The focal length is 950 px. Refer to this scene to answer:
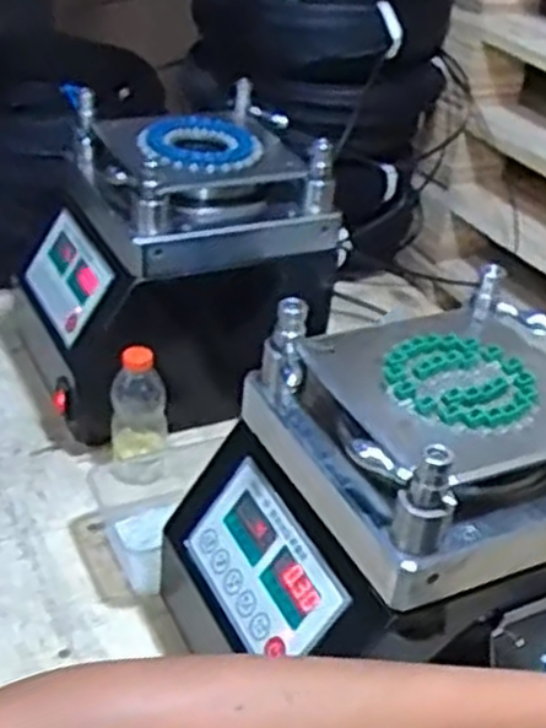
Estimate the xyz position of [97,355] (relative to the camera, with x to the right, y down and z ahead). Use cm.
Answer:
(-17.4, -0.8, 95.2)

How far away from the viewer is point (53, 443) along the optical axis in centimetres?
98.9

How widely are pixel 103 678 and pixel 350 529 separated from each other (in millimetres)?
300

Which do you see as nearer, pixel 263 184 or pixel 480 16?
pixel 263 184

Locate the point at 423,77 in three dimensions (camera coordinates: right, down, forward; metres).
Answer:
(0.197, -0.370, 1.270)

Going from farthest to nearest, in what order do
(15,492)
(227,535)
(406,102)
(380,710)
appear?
(406,102) → (15,492) → (227,535) → (380,710)

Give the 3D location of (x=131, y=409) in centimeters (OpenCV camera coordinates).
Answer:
(-13.3, 4.4, 90.3)

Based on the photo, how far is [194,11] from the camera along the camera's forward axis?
129.5cm

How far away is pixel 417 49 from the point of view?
3.979ft

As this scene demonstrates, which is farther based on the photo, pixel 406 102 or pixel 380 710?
pixel 406 102

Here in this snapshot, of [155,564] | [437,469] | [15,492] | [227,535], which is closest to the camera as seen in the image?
[437,469]

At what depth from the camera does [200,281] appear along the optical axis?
925 millimetres

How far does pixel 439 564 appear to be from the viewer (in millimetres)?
558

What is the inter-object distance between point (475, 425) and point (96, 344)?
465 mm

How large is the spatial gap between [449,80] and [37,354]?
26.65 inches

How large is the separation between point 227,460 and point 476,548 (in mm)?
216

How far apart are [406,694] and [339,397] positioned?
0.338 m

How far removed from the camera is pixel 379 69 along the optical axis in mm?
1197

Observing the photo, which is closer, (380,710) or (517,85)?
(380,710)

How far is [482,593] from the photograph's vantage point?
1.964 feet

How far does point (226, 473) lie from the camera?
0.712 meters

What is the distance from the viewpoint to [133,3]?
1.311 meters

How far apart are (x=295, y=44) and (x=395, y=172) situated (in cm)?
21.0
